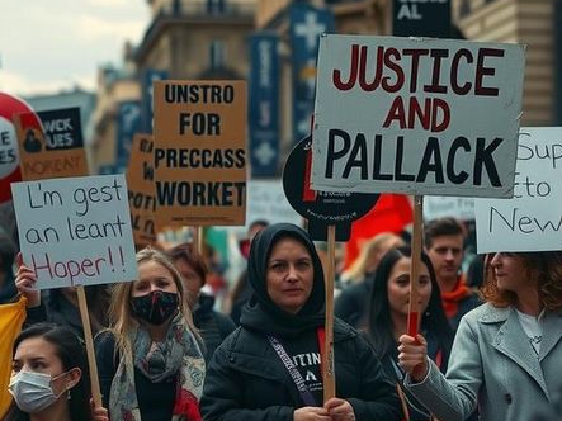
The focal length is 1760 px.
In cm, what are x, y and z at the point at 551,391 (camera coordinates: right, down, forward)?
(94, 63, 620)

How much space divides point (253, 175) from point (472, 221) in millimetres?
28580

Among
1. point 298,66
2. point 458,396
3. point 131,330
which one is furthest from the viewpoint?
point 298,66

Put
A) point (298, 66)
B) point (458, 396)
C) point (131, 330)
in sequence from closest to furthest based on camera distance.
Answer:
point (458, 396)
point (131, 330)
point (298, 66)

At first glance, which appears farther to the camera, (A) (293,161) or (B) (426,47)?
(A) (293,161)

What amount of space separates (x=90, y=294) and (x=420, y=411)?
7.77 feet

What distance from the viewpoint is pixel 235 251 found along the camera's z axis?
27.7 meters

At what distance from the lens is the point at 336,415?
647cm

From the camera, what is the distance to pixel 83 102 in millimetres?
12070

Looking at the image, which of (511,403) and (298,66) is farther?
(298,66)

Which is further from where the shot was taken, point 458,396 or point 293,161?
point 293,161

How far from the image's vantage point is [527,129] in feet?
23.4

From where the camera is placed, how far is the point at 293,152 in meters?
8.14

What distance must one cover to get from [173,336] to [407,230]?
6.74 m

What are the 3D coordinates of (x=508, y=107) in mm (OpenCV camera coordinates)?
(815, -371, 6372)

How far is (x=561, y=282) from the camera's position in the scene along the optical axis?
21.2 feet

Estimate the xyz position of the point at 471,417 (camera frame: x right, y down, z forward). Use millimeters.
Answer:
(803, 877, 7497)

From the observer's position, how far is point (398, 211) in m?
14.3

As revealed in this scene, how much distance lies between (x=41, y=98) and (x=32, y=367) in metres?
6.89

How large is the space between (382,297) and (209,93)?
88.6 inches

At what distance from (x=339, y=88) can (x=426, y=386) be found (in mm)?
1194

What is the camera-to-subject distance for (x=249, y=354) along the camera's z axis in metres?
6.73

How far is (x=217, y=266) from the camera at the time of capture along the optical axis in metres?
25.7
